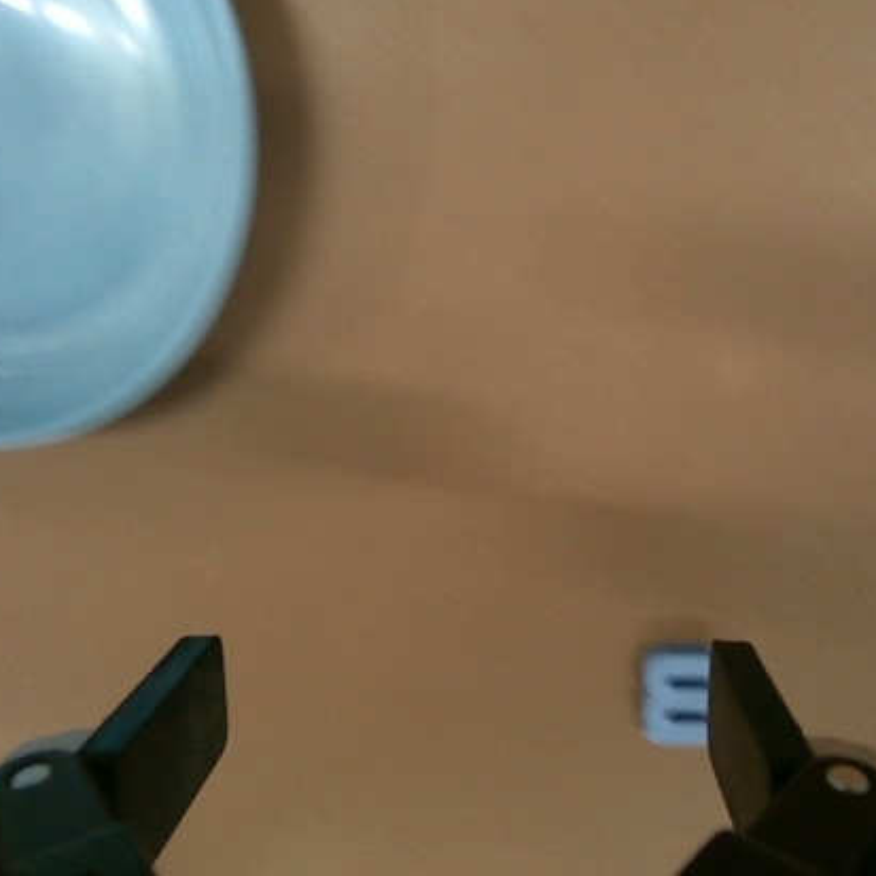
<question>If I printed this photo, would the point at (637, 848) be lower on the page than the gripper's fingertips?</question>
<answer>yes</answer>
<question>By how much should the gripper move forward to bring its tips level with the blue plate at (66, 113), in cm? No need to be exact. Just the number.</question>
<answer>9</answer>
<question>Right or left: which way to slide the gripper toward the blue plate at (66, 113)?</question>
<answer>left</answer>
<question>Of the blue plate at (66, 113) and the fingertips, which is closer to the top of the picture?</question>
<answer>the blue plate at (66, 113)</answer>
